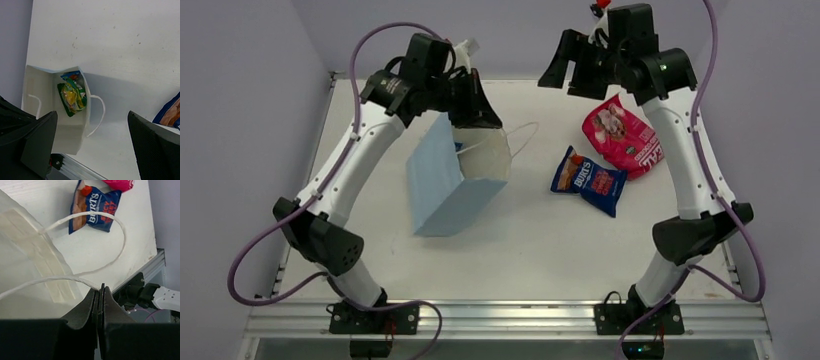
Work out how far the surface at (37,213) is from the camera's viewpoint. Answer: 40.5 centimetres.
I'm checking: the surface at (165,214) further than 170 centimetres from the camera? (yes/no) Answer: No.
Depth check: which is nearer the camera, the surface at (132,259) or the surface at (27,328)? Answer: The surface at (27,328).
